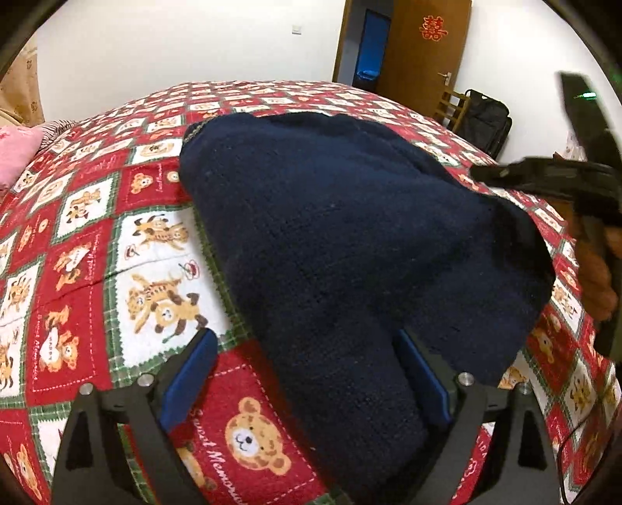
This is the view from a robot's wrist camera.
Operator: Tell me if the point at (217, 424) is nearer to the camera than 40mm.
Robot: No.
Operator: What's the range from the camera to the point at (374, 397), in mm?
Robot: 76
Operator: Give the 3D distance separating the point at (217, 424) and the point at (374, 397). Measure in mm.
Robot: 73
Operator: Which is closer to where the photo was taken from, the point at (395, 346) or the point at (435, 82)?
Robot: point at (395, 346)
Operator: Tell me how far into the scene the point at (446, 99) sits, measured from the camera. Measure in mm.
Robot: 1556
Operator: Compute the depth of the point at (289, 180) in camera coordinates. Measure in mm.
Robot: 120
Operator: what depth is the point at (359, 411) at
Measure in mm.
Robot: 74
